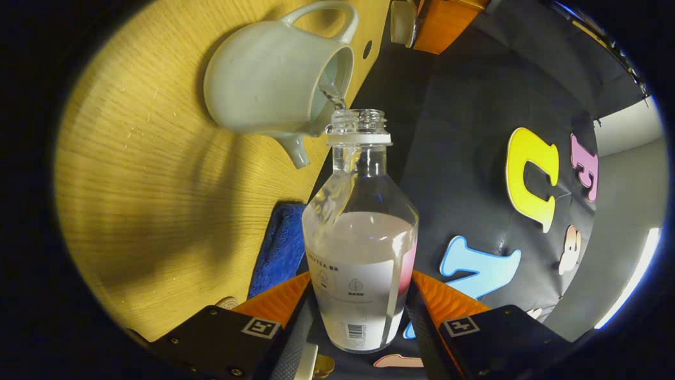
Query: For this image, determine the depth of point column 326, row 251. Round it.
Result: About 0.08 m.
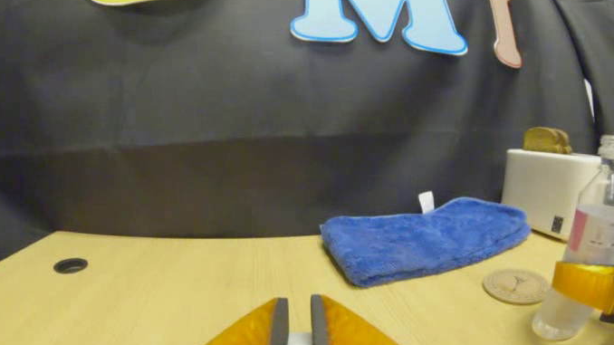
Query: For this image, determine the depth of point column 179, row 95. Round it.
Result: About 0.44 m.
